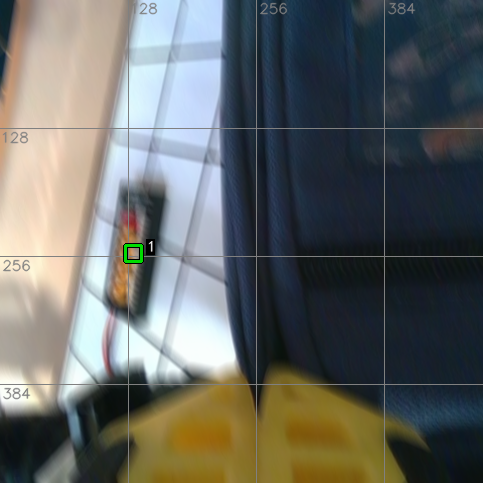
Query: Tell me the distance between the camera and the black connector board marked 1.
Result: Estimated at 427 millimeters.
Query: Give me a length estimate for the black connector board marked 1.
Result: Maybe 141 millimeters.
